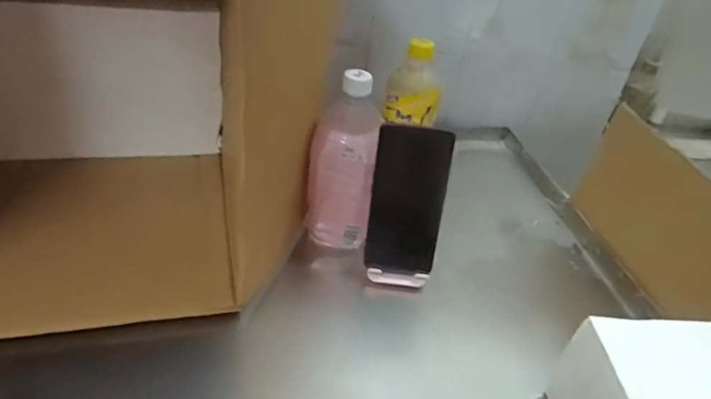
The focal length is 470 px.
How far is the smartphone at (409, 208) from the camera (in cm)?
49.2
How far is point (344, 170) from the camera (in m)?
0.49
